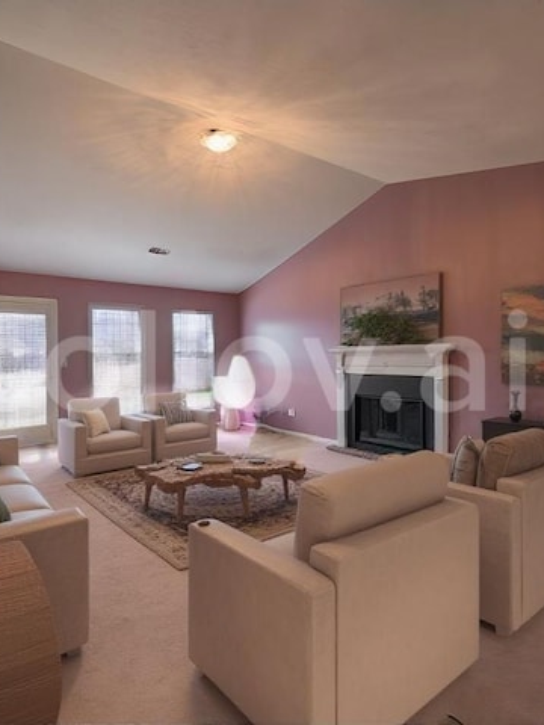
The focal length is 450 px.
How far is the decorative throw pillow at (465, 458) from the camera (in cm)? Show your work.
Endpoints: (470, 436), (462, 484)
Real size ≈ 26.7 cm
Size in pixels = sqrt((470 - 462)^2 + (484 - 436)^2) = 49 px
Depth = focal length * real size / size in pixels = 450 * 26.7 / 49 = 245.2 cm
